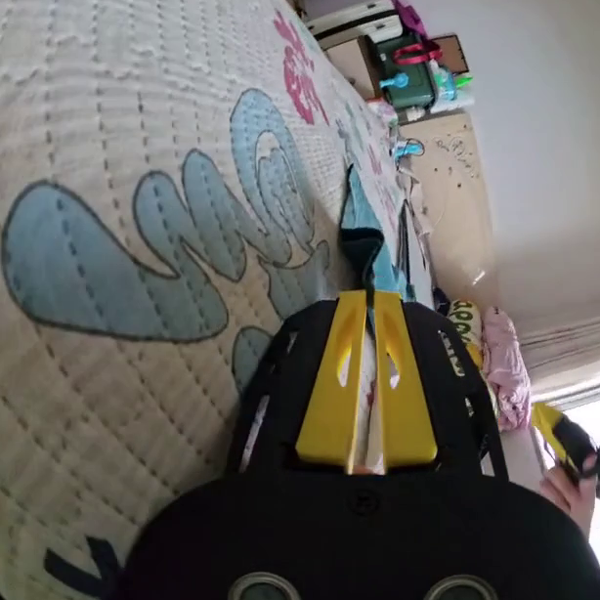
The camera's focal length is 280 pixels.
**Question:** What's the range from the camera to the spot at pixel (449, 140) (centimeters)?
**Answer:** 387.6 cm

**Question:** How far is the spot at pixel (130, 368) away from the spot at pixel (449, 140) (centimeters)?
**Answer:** 538.1 cm

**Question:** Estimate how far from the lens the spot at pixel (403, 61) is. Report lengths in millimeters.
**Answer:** 3142 mm

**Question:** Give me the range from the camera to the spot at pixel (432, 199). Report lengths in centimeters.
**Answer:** 446.3 cm

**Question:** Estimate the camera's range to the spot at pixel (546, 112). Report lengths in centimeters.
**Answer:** 278.2 cm

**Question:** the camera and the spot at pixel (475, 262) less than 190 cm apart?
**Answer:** no

